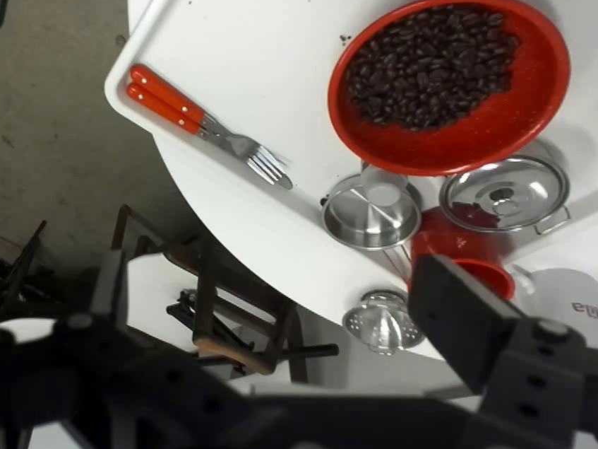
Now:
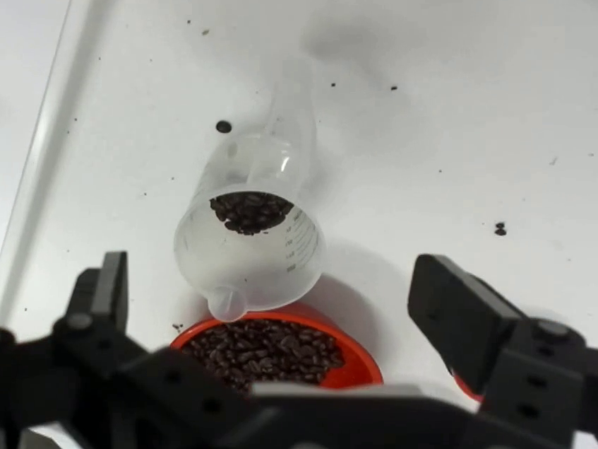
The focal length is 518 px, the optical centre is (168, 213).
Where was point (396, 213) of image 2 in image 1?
out of view
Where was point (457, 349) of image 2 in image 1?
on the gripper
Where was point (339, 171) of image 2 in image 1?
out of view
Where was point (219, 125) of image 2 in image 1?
out of view
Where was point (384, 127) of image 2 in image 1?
out of view
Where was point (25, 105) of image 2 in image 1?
out of view
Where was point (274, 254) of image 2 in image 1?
out of view
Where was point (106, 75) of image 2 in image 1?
out of view
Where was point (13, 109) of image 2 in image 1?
out of view
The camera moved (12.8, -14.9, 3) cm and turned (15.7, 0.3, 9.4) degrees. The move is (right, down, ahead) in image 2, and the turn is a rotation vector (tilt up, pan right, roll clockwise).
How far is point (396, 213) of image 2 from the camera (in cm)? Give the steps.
In image 1: out of view, so can't triangulate
Estimated depth: about 36.1 cm
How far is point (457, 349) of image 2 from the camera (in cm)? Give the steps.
In image 1: it moves with the camera, so can't triangulate
Estimated depth: about 13.4 cm
